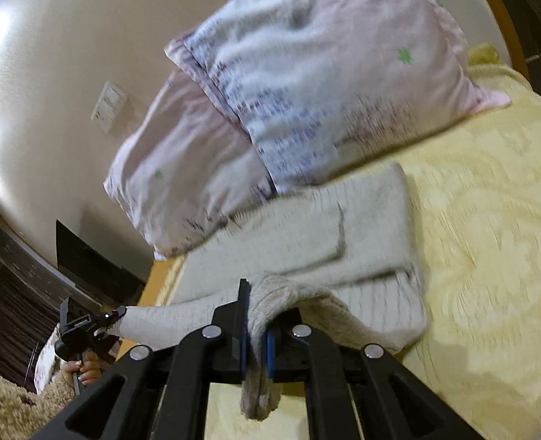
depth from camera for the spot at pixel (x=351, y=268)
(Unit: cm) Answer: Approximately 24.6 centimeters
Estimate how far the spot at pixel (x=320, y=238) lies from the spot at pixel (x=357, y=180) in the physical scene. (Unit: cm) Answer: Approximately 11.4 centimeters
Depth of the pillows at (x=295, y=83) from the viewer (cm)? Answer: Approximately 29.8 centimeters
